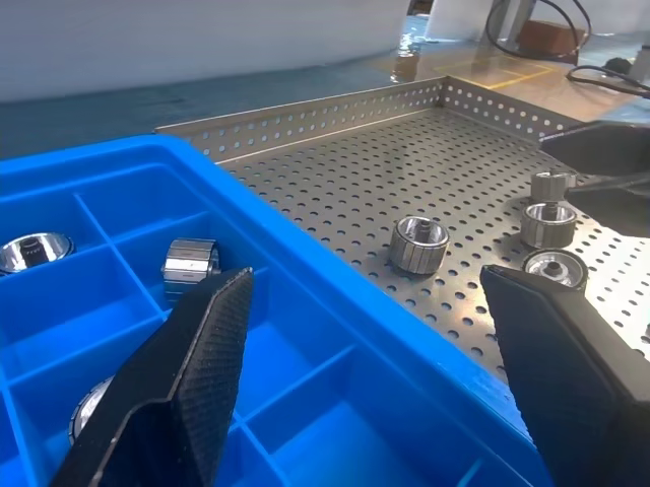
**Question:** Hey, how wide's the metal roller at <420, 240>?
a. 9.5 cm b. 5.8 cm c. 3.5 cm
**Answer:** c.

